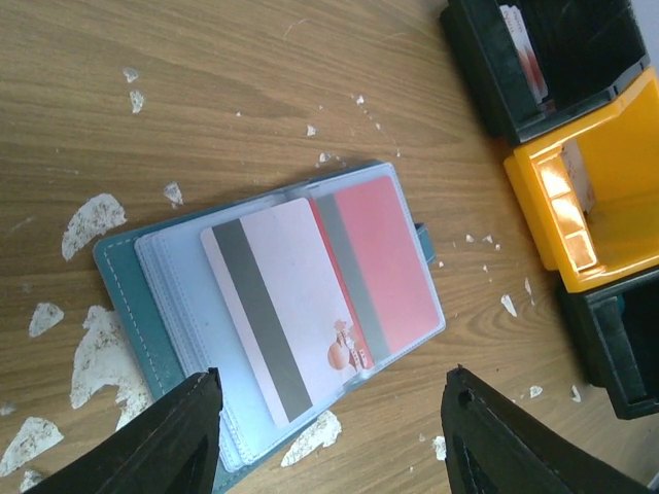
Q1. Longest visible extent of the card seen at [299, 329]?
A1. About 86 millimetres.

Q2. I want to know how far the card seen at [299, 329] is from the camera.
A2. About 173 millimetres.

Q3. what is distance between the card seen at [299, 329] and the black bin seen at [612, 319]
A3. About 259 millimetres.

